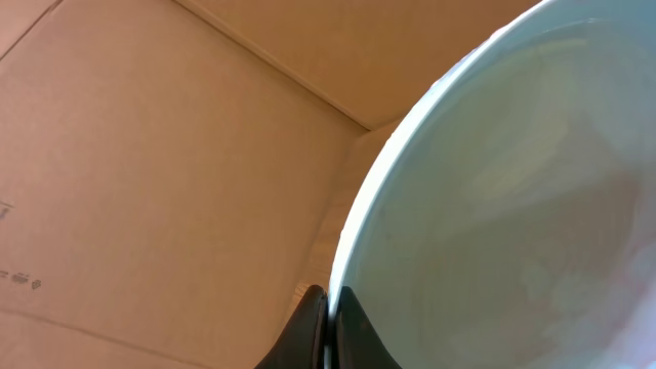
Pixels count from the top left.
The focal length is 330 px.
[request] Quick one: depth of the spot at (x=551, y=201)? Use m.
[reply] 0.109 meters
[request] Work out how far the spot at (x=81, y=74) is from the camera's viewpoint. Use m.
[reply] 0.615 meters
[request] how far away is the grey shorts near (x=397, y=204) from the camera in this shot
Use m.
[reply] I can't find the grey shorts in this picture.
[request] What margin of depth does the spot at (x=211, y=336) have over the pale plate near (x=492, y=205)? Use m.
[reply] 0.561 meters
